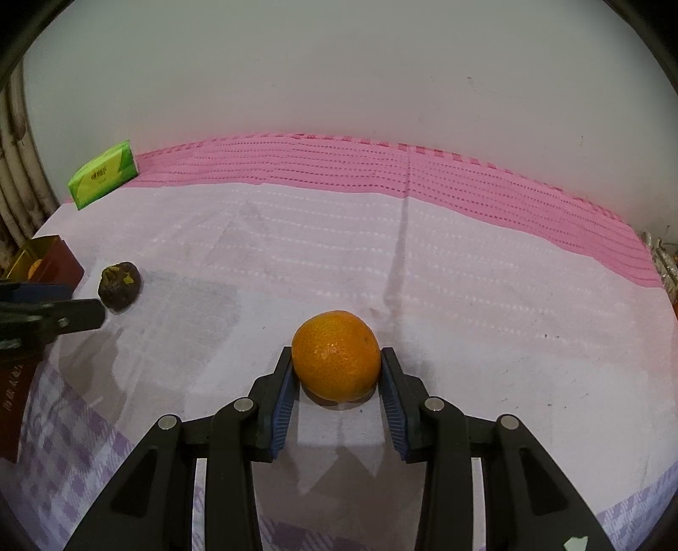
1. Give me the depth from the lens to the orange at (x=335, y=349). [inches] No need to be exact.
It's roughly 4 in from the lens.
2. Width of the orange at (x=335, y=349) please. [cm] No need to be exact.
Just about 4 cm.
